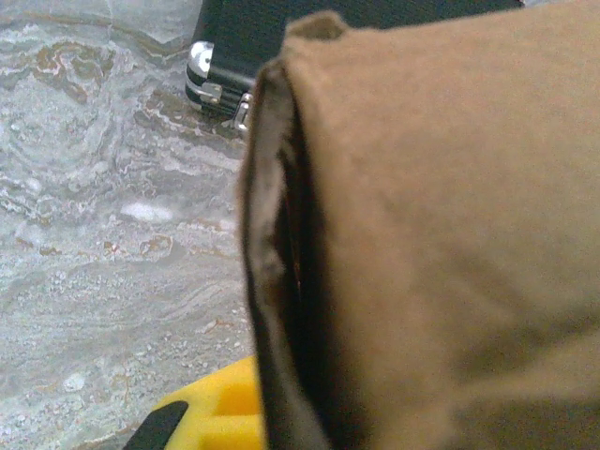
the spot at pixel (189, 243) z distance from camera (centimeters) ... 26
the spot at pixel (154, 64) depth estimate (centimeters) ... 28
distance from camera to the spot at pixel (134, 392) (centimeters) ... 23
